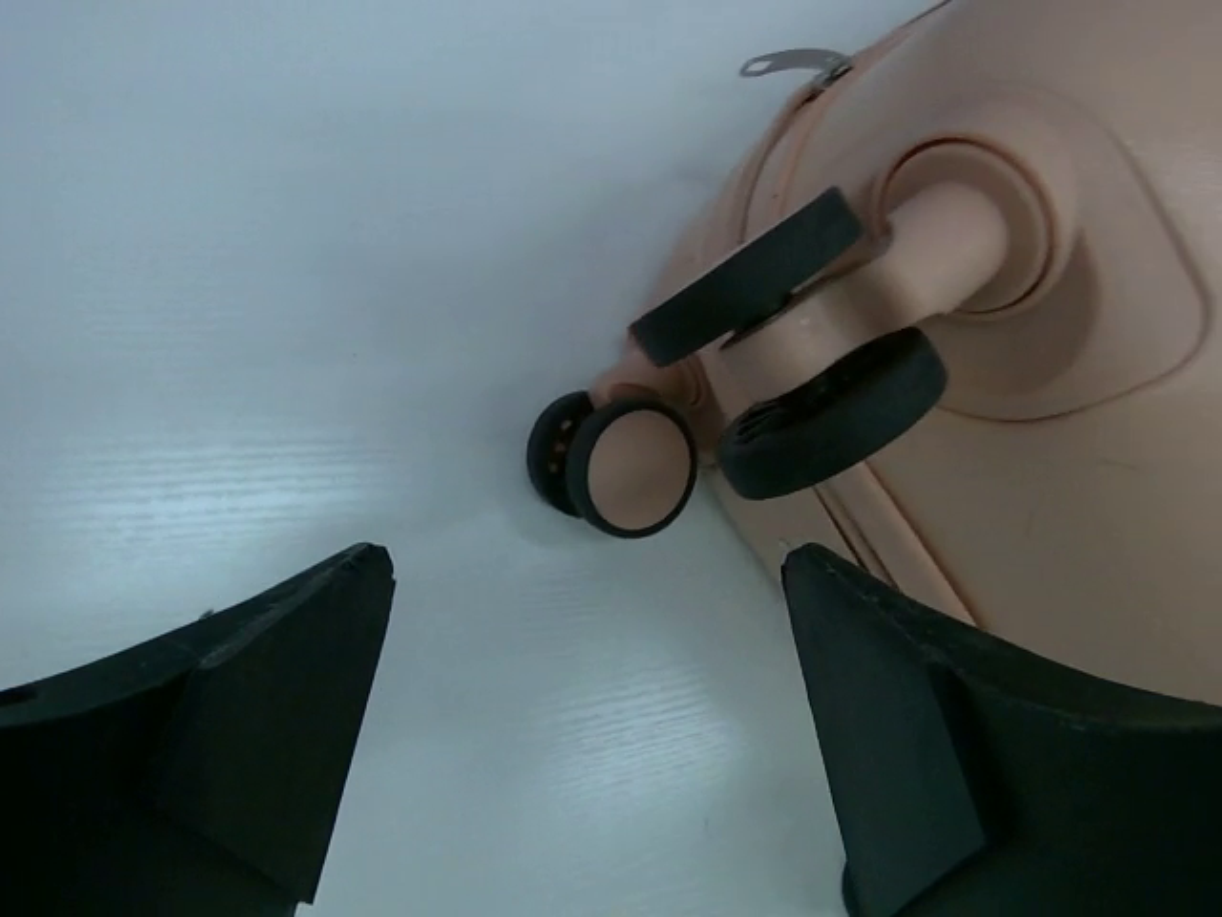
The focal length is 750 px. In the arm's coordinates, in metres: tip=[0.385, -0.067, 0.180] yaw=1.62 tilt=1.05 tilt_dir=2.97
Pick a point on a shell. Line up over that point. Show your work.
Shell: at (1068, 438)
Where the gripper would land: (460, 557)
Error right in the picture ≈ 0.109 m
Error up in the picture ≈ 0.025 m
Picture right, in the arm's axes = (cos(yaw), sin(yaw)) = (cos(1.62), sin(1.62)) = (-0.049, 0.999)
Picture up, in the arm's axes = (-sin(yaw), cos(yaw)) = (-0.999, -0.049)
Move = error right · picture right + error up · picture up = 0.109 · (-0.049, 0.999) + 0.025 · (-0.999, -0.049) = (-0.030, 0.108) m
Target = tip + move = (0.385, -0.067) + (-0.030, 0.108) = (0.355, 0.041) m
Length of the move = √((-0.030)² + 0.108²) = 0.112 m
Lined up already (within 0.02 m)? 0.112 ≥ 0.02, so no
